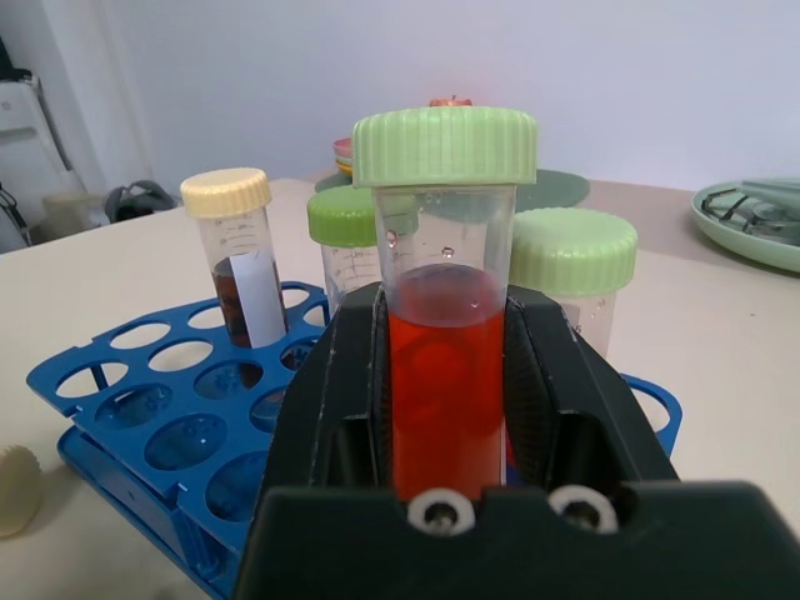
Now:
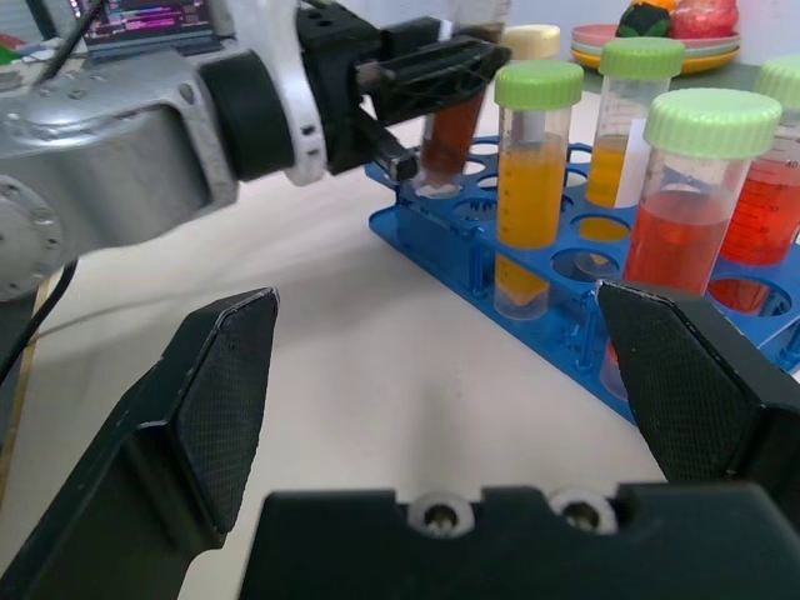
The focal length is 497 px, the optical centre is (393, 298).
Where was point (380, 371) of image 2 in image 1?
out of view
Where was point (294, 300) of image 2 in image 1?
out of view
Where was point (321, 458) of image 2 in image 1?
out of view
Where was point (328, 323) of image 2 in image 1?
out of view
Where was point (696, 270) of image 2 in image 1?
hidden
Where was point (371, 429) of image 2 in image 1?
out of view
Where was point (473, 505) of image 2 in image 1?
on the gripper
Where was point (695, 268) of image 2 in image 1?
hidden
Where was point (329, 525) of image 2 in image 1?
on the gripper
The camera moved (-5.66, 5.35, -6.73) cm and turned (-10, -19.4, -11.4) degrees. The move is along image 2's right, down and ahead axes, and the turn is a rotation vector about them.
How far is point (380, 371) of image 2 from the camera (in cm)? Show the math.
In image 1: out of view, so can't triangulate
Depth ~ 23.1 cm
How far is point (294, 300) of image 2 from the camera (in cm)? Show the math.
In image 1: out of view, so can't triangulate
Depth ~ 28.3 cm
